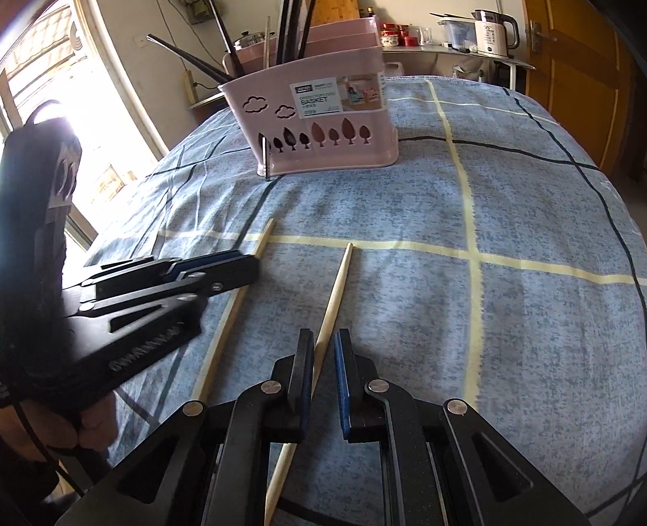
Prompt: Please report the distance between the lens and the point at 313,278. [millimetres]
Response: Looks like 154mm.

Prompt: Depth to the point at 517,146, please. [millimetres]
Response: It's roughly 195mm from the lens.

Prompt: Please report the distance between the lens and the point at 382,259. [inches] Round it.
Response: Roughly 6in.

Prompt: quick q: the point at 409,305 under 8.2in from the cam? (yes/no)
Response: yes

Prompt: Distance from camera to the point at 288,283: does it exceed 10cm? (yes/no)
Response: yes

